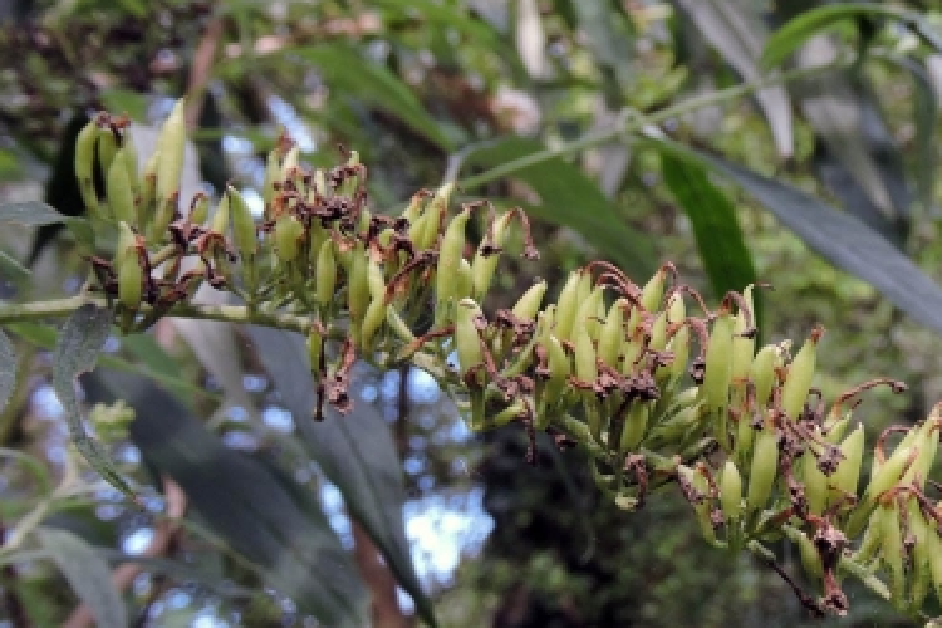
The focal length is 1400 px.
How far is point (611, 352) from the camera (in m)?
0.097
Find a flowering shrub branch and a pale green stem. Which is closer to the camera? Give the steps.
Flowering shrub branch: at (689, 438), depth ≈ 10.2 cm
Pale green stem: at (644, 124), depth ≈ 15.6 cm
Compare the depths: 10.2 < 15.6
Closer to the camera: flowering shrub branch
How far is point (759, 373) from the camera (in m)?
0.098
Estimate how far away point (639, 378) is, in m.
0.095
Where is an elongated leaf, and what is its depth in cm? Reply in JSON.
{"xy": [257, 518], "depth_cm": 12.7}
